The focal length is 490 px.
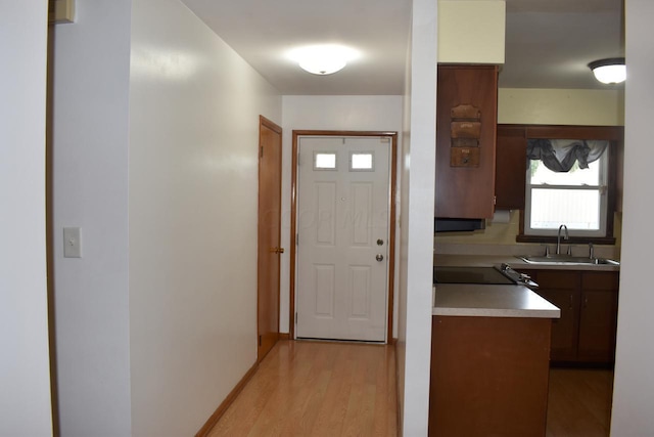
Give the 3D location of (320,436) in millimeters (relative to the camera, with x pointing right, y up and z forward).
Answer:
(-41, -1330, 2975)

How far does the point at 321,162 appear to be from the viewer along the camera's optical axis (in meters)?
4.82

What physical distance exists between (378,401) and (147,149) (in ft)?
7.85

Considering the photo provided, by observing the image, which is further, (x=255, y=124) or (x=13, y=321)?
(x=255, y=124)

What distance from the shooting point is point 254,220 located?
393 centimetres

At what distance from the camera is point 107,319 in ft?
6.74

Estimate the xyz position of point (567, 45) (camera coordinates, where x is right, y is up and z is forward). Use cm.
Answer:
(159, 114, 322)

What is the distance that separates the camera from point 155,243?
2252 mm

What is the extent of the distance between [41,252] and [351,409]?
107 inches

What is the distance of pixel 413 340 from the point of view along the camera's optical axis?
2.34 meters

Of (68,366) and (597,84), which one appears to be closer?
(68,366)

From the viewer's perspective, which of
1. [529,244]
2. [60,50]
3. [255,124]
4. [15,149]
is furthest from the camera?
[529,244]

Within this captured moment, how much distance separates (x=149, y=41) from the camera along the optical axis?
2131 millimetres

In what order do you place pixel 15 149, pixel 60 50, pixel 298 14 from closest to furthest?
pixel 15 149 → pixel 60 50 → pixel 298 14

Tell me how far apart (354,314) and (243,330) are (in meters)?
1.50

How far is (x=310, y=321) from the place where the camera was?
4.93 metres

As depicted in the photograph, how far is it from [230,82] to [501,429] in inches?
103

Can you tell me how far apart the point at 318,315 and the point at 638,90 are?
155 inches

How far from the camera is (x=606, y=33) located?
2.94m

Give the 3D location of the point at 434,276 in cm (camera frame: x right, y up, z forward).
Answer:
(74, -40, 332)

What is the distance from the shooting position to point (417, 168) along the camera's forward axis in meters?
2.28

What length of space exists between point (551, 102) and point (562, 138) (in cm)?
36

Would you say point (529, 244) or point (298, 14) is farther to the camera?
point (529, 244)
